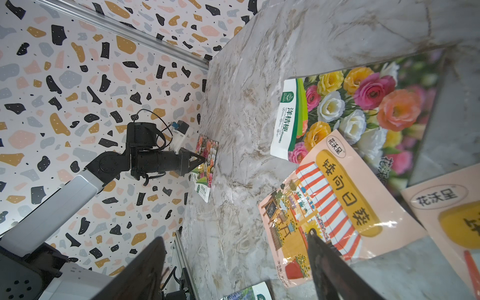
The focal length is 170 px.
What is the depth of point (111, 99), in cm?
63.0
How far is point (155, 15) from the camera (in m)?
0.526
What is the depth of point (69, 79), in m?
0.574
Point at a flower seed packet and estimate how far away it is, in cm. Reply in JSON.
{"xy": [207, 146], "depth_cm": 55.6}
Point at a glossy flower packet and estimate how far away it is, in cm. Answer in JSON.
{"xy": [372, 101], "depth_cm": 16.7}
